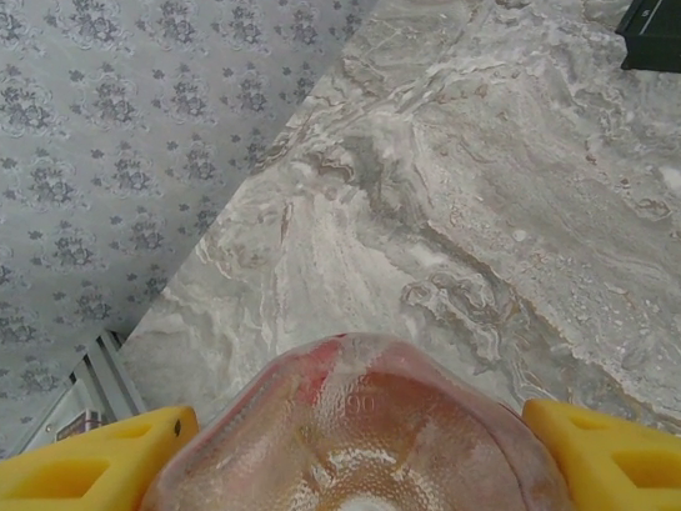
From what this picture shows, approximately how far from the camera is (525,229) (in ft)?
1.271

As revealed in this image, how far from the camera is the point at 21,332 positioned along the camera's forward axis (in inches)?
23.53

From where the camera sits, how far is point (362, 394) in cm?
7.6

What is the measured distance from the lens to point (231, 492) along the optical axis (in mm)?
69

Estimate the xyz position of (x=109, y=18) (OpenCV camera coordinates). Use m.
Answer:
(-0.243, -0.250, 0.509)

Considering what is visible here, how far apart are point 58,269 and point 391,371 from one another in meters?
0.618

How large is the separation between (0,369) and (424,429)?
68.8 cm

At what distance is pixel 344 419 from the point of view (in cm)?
7.4

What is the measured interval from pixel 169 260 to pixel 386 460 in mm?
652

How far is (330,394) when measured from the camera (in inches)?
3.02

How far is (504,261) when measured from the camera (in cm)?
38.6

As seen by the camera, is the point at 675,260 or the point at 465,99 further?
the point at 465,99

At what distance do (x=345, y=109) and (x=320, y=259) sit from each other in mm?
195

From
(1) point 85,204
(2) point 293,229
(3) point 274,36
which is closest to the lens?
(2) point 293,229

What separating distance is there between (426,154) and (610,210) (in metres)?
0.181

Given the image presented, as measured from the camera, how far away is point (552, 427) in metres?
0.079

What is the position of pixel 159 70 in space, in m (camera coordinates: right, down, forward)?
(-0.209, -0.214, 0.562)

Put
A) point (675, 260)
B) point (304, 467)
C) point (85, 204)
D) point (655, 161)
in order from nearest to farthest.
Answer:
point (304, 467) < point (675, 260) < point (655, 161) < point (85, 204)

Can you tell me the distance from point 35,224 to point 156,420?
22.31 inches

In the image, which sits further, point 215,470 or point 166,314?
point 166,314

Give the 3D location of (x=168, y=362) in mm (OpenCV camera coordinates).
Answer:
(-196, 122, 562)

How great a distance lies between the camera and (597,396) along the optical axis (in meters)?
0.312
